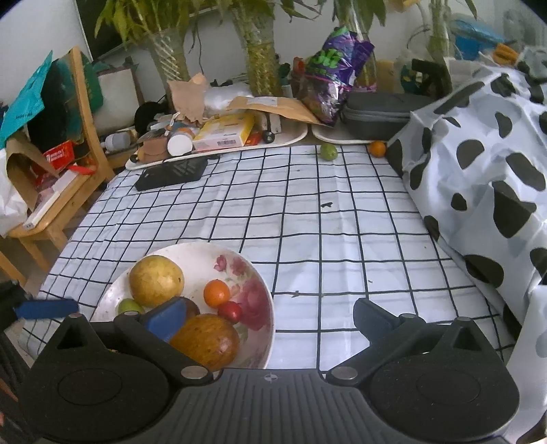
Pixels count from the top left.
Along the camera's viewing axis, the cow-print cloth at (470, 156) is 249 mm out.
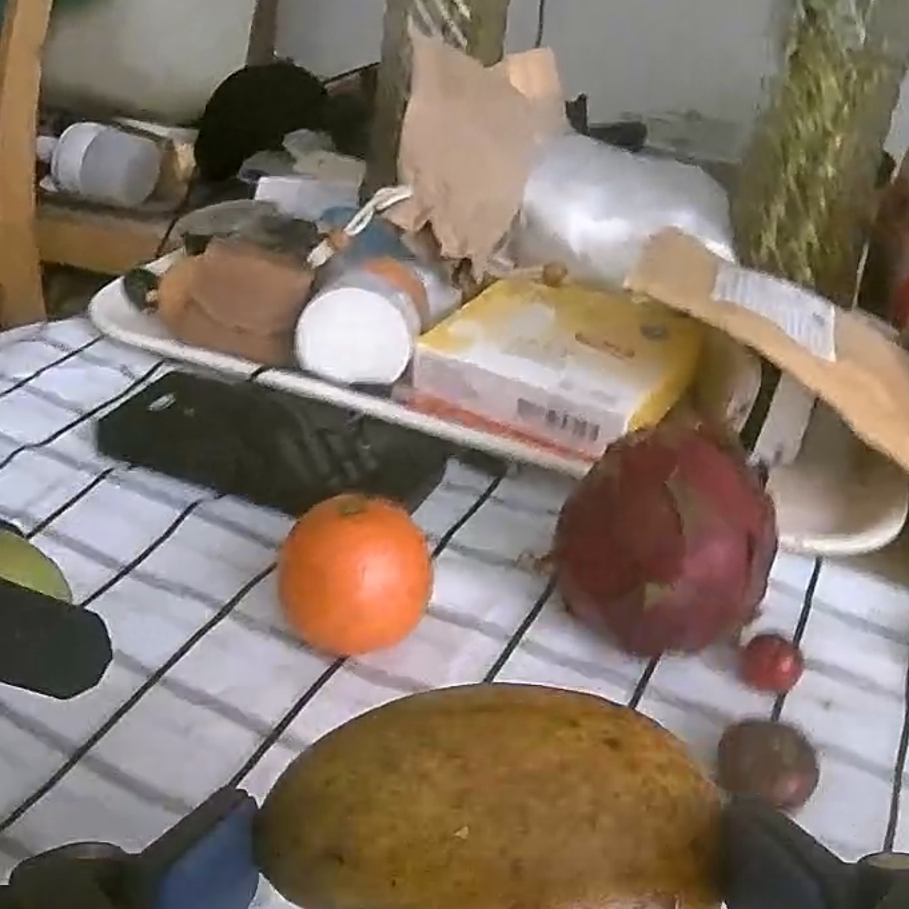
Along the camera's viewing axis, the dragon fruit at (672, 527) is 306 mm out.
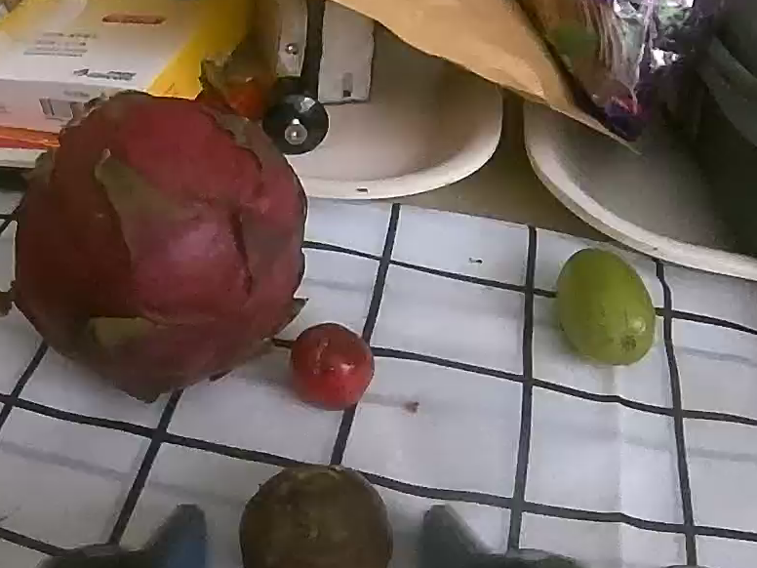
Along the camera's viewing axis, the green fruit at (603, 299) is 192 mm out.
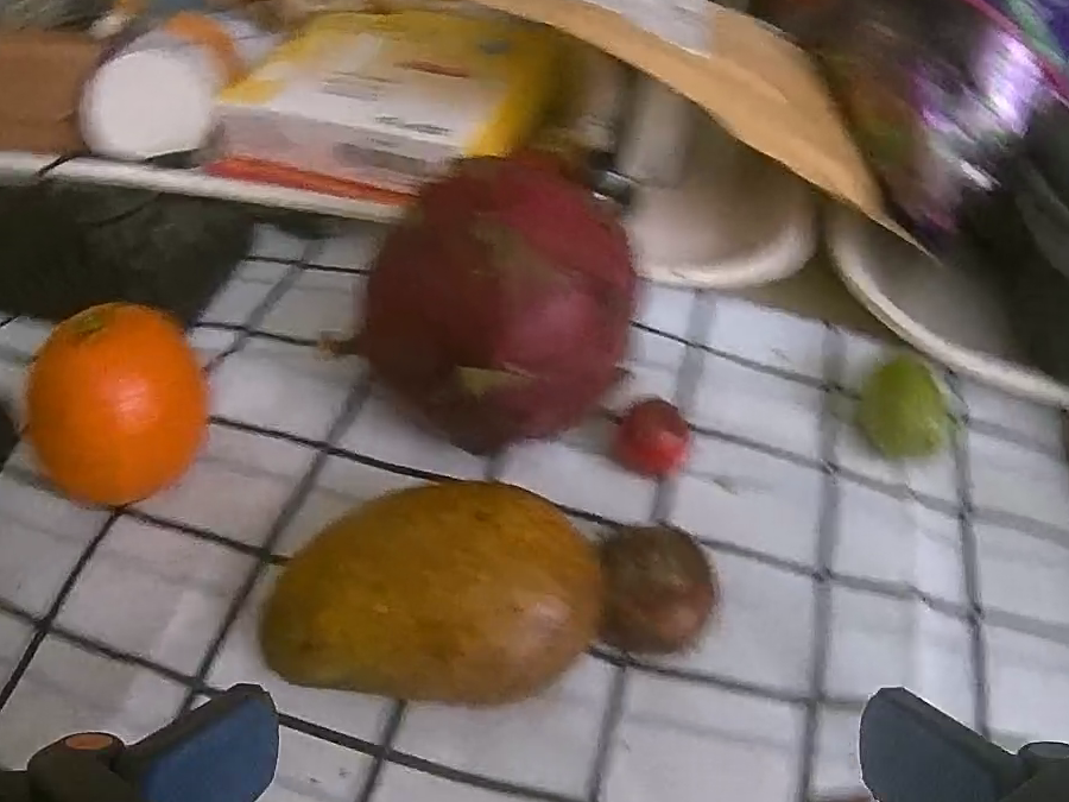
Along the camera's viewing axis, the dragon fruit at (500, 297) is 200 mm out.
